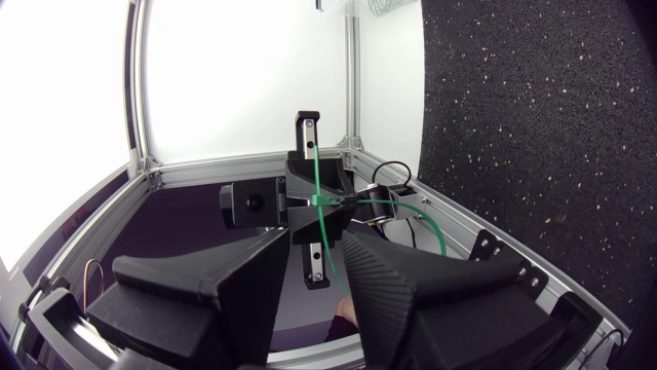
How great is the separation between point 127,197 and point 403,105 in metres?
0.795

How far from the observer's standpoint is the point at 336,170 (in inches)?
7.76

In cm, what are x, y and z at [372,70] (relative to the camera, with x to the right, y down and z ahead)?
(16.8, -32.4, 67.3)

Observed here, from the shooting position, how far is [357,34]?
705mm

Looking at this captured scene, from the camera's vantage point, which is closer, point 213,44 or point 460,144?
point 460,144

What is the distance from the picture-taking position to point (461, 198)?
0.388m

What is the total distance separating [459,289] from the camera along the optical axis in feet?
0.114

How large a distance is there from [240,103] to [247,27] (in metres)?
0.264

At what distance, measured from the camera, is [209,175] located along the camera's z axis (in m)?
0.722

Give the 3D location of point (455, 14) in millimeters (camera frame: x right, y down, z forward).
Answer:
(257, -298, 308)

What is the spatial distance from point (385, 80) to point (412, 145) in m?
0.210

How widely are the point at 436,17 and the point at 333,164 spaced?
418mm

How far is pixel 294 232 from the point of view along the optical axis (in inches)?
6.89

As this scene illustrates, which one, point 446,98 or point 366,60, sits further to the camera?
point 366,60

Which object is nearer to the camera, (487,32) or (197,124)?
(487,32)

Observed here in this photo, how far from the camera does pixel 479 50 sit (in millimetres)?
286

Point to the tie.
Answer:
[316,198]

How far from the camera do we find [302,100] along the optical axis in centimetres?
77.2
